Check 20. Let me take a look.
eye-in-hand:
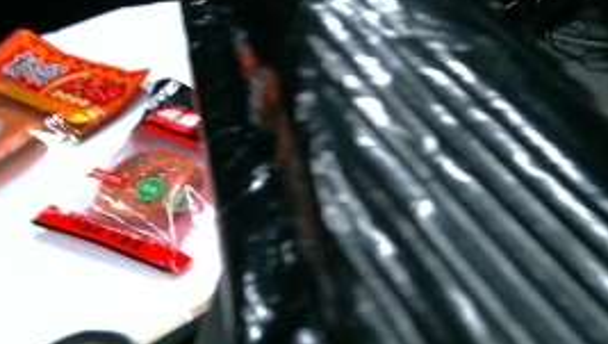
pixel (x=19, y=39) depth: 0.51 meters
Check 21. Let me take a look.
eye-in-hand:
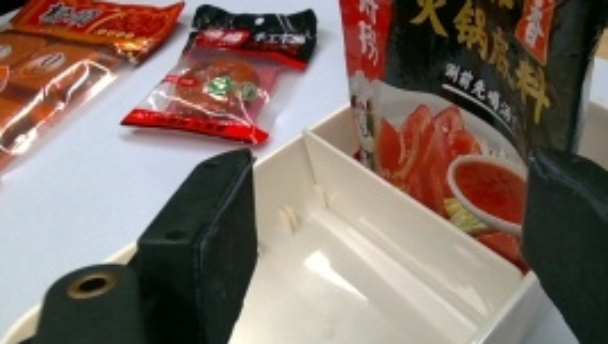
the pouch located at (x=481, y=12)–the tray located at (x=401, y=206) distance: 0.09 meters
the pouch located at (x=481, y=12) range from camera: 0.16 meters
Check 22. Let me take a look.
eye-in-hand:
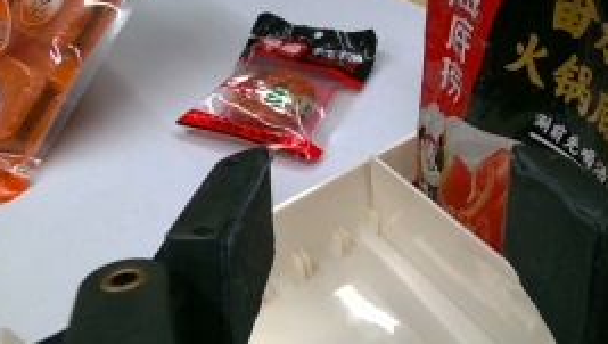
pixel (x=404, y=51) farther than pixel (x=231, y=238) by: 0.36 meters
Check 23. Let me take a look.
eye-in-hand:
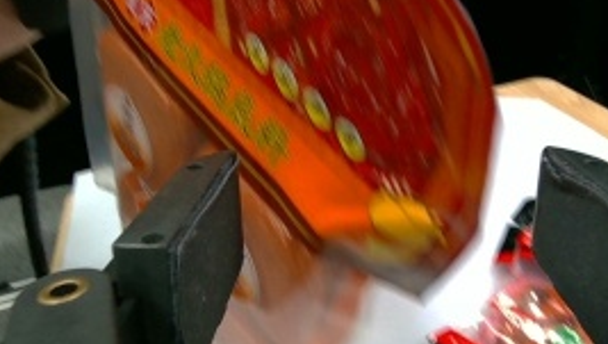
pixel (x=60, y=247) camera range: 0.41 meters
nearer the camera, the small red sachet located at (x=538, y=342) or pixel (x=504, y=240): The small red sachet located at (x=538, y=342)
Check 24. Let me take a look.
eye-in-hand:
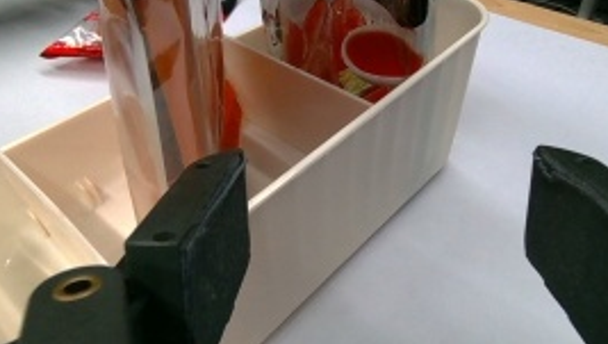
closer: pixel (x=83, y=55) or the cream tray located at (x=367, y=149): The cream tray located at (x=367, y=149)
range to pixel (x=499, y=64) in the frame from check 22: 0.19 meters
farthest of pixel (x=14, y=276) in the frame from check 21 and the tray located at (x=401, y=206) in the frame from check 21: Pixel (x=14, y=276) in the frame from check 21
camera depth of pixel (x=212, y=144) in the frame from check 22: 0.36 meters
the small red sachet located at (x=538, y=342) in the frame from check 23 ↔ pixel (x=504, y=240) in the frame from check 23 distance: 0.09 meters
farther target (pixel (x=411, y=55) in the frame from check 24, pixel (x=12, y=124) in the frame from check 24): Pixel (x=12, y=124) in the frame from check 24
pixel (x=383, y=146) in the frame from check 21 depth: 0.23 meters
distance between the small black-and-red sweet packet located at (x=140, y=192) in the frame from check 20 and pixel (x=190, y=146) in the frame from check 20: 0.05 meters
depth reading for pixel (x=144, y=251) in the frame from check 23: 0.07 meters
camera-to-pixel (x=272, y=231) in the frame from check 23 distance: 0.15 meters
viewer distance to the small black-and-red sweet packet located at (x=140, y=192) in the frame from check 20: 0.32 meters
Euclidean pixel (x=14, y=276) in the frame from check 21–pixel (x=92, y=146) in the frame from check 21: 0.11 meters
